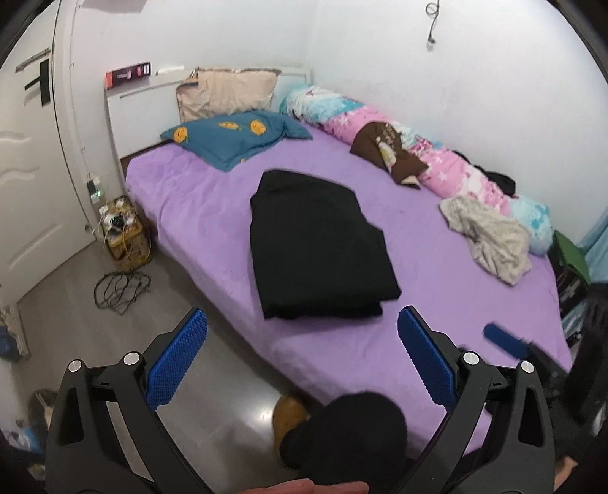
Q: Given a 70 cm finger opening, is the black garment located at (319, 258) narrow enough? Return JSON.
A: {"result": true}
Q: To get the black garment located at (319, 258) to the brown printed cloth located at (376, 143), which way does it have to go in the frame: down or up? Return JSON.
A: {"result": "up"}
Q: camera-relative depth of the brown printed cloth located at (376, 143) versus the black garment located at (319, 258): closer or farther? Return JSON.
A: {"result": "farther"}
